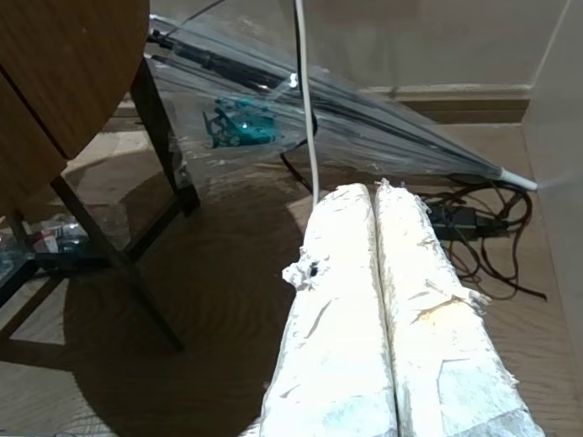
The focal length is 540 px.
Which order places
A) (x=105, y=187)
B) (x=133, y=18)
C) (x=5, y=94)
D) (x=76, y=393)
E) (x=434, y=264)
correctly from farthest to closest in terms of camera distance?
(x=105, y=187), (x=76, y=393), (x=133, y=18), (x=5, y=94), (x=434, y=264)

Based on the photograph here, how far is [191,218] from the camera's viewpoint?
837mm

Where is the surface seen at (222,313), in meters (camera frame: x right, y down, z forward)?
(-0.095, 0.134, 0.762)

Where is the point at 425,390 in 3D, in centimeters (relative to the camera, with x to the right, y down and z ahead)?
(1.7, 2.2, 6.7)

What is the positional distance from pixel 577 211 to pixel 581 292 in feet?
0.340

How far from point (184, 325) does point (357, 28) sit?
1.556 ft

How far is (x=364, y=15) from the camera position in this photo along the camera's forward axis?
0.730 m

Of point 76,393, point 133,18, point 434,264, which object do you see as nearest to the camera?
point 434,264

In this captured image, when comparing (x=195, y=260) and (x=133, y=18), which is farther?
(x=195, y=260)

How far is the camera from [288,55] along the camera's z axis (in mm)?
769

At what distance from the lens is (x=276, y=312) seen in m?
0.758

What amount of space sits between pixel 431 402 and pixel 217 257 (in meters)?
0.748

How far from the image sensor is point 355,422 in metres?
0.062

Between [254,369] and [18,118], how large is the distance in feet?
1.615

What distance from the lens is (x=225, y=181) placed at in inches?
33.94

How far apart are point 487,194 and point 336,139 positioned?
0.245m

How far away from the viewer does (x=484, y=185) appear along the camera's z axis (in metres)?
0.821

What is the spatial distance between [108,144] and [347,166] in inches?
15.84

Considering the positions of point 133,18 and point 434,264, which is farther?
point 133,18

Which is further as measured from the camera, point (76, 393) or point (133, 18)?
point (76, 393)

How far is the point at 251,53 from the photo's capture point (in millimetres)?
766

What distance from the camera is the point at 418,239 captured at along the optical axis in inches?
3.66

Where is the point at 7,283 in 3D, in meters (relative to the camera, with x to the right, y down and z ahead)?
(-0.399, 0.093, 0.784)
